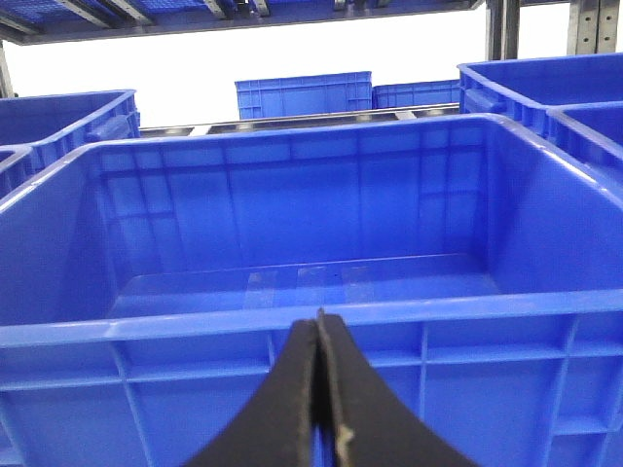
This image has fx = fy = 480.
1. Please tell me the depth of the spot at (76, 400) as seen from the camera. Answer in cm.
22.8 cm, roughly.
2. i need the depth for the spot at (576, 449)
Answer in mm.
Approximately 247 mm.
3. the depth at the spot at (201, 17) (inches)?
I'd estimate 79.1 in.
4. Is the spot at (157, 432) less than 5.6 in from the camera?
no
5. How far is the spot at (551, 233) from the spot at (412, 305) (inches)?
Looks like 8.6 in.
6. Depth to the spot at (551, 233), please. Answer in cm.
Somewhere near 37.3 cm.
